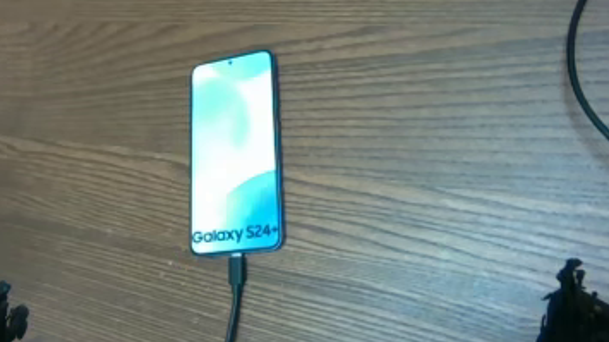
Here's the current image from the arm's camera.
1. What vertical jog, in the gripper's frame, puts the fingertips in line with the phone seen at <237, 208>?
down: 17.1 cm
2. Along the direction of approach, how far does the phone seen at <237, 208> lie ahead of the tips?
27.8 cm
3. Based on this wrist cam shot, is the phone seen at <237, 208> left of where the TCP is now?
yes
